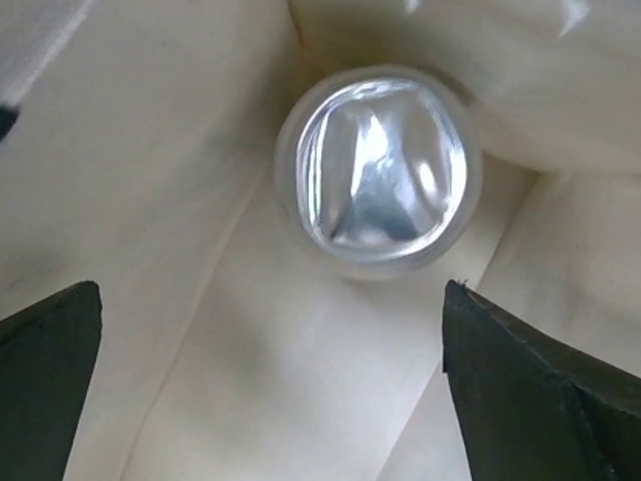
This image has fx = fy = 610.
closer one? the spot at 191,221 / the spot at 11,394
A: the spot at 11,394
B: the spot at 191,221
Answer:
A
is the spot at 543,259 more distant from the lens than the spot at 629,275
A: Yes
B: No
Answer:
A
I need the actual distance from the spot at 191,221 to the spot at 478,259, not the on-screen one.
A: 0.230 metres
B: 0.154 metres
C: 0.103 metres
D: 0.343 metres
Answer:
B
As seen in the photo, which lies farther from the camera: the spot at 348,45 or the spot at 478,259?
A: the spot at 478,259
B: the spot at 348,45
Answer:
A
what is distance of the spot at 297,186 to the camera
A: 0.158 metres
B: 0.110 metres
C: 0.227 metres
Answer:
A
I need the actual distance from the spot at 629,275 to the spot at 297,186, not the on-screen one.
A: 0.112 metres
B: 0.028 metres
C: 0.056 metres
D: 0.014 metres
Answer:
A
